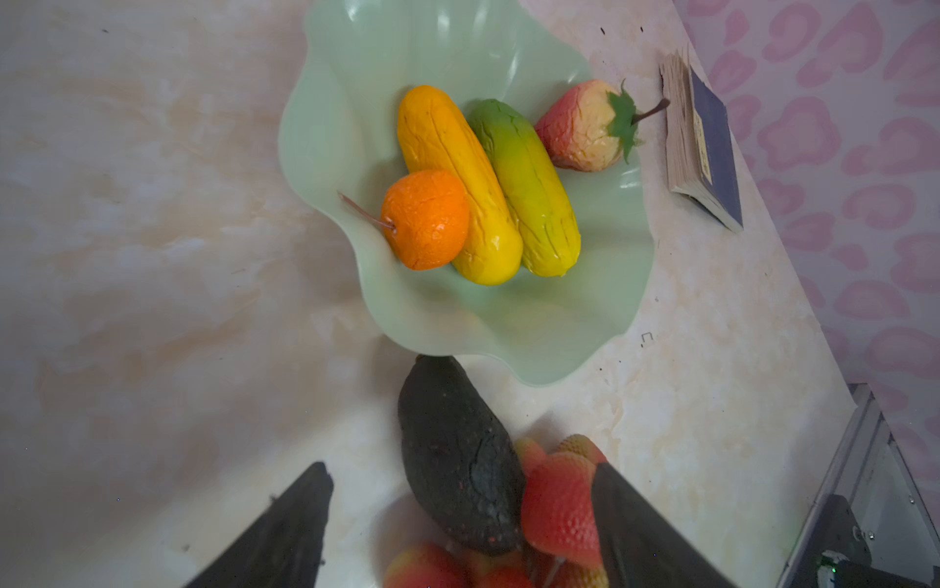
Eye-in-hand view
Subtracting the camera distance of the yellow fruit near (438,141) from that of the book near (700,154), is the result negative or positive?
positive
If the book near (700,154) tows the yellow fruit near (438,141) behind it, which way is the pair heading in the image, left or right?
right
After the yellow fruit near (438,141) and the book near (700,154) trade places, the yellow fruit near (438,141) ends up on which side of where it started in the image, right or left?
right
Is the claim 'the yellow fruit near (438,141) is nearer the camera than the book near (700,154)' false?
no
